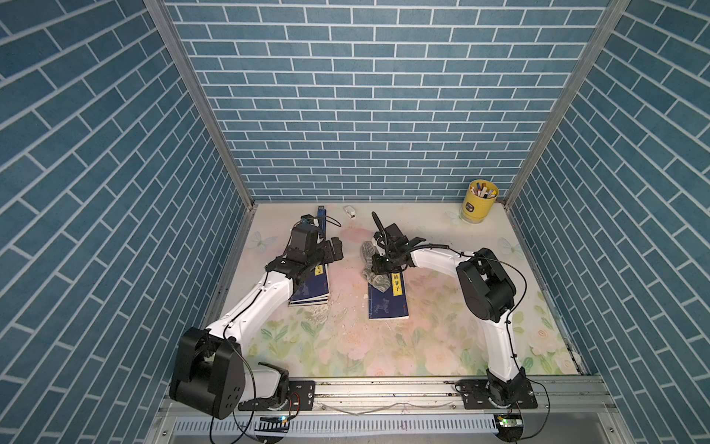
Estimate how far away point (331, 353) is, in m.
0.825
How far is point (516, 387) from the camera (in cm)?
65.7
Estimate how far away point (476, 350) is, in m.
0.838
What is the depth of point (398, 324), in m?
0.882
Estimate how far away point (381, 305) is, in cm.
91.5
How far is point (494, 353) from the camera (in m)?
0.629
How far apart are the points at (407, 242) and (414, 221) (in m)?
0.412
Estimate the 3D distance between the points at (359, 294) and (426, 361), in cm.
29.7
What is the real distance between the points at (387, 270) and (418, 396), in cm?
36.6
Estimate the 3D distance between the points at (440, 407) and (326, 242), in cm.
54.8
